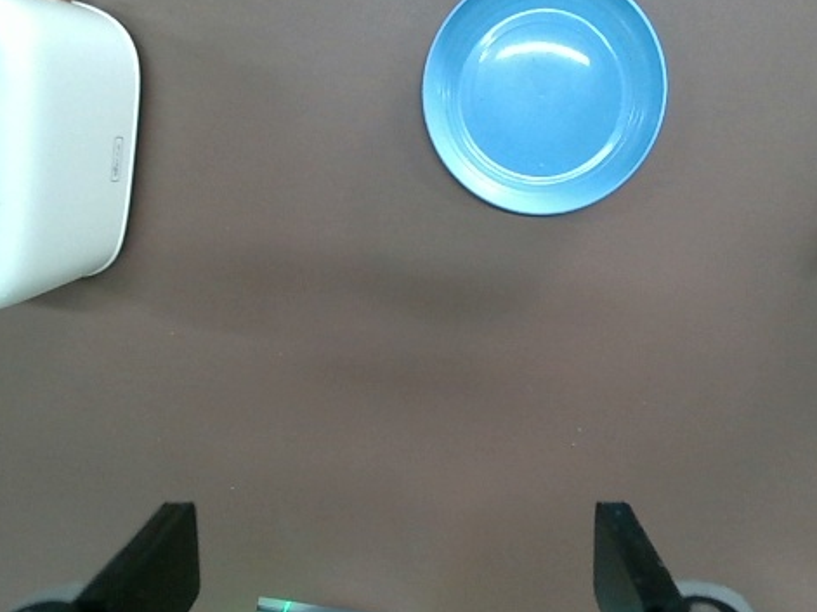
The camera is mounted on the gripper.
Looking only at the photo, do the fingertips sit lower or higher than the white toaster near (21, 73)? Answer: lower
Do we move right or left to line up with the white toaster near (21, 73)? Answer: left
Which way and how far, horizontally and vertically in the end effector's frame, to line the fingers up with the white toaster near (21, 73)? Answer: 0.26 m left / 0.16 m up
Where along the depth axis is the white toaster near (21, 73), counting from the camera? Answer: 0.43 m
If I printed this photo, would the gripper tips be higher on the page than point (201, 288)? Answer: no
